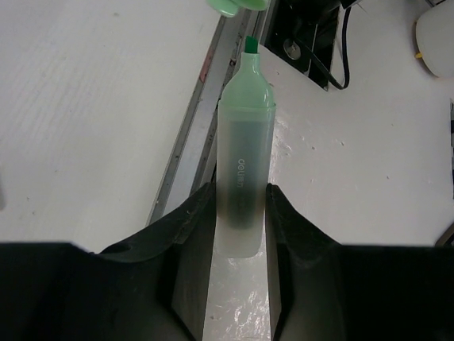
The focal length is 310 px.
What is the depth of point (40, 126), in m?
0.233
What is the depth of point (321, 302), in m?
0.043
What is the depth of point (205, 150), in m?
0.331
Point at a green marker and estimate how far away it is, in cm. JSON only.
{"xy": [246, 104], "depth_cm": 12.0}
